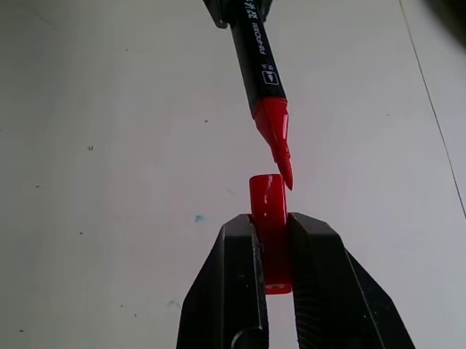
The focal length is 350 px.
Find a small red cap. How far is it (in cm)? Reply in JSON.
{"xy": [269, 216], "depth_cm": 9.5}
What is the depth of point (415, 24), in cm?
30.7
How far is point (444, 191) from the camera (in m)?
0.23
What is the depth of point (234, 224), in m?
0.09
